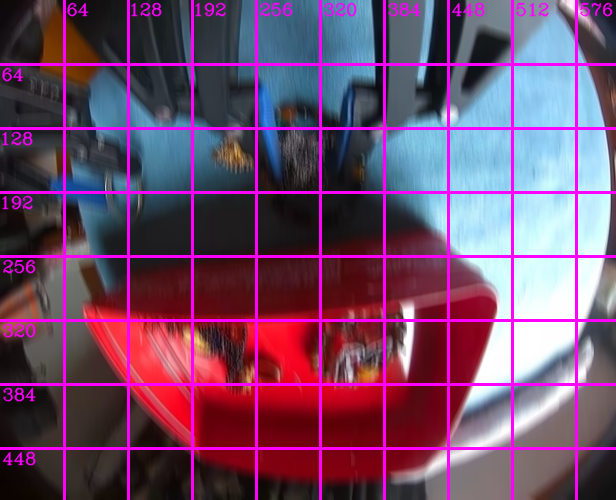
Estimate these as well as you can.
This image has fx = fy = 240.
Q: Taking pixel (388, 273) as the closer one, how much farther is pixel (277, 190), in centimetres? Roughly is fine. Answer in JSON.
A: {"estimate_cm": 4}
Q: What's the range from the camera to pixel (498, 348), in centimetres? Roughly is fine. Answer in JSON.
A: {"estimate_cm": 14}
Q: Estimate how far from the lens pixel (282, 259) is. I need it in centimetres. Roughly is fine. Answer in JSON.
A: {"estimate_cm": 12}
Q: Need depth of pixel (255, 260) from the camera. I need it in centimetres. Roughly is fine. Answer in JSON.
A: {"estimate_cm": 13}
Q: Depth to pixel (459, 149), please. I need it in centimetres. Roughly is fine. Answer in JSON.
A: {"estimate_cm": 11}
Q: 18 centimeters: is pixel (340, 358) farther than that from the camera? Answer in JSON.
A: {"estimate": false}
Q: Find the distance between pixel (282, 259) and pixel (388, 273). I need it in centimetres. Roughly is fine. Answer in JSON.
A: {"estimate_cm": 6}
